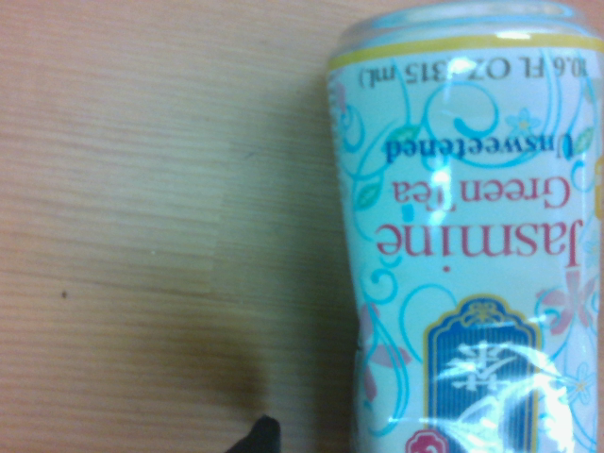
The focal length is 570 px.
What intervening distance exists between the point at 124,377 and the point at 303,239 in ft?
0.195

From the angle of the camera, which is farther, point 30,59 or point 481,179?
point 30,59

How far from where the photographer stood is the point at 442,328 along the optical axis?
0.109 metres

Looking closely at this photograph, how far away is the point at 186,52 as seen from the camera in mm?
146

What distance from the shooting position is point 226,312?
0.152 m

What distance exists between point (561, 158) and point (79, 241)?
0.113 meters

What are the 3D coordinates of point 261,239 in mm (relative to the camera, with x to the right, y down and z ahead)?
(-11, 5, 151)

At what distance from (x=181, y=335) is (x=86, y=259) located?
0.031 m

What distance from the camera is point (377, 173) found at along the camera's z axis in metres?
0.108

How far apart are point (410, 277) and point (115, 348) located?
8.4 centimetres

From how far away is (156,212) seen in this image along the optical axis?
14.8 cm

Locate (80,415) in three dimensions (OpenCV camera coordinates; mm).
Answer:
(-58, 51, 151)

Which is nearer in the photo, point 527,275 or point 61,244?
point 527,275

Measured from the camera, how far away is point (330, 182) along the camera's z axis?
15.2 cm

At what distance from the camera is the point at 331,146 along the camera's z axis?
0.496 ft

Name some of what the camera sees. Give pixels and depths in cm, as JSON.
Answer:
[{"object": "pale can", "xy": [462, 256], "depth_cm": 10.6}]

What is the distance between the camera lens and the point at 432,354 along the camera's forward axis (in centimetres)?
11.0
